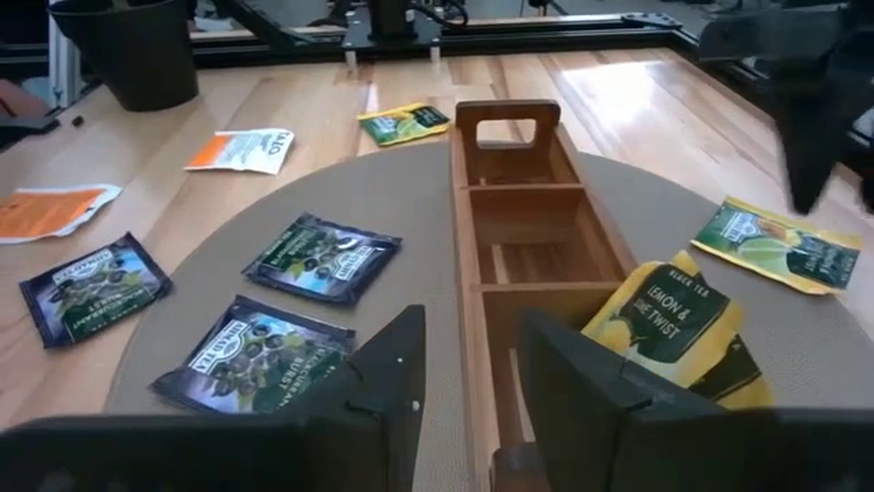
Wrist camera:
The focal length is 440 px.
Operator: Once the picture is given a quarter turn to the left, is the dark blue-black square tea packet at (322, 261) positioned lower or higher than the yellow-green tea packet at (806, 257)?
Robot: lower
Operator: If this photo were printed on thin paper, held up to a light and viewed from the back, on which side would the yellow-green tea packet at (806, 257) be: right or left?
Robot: left
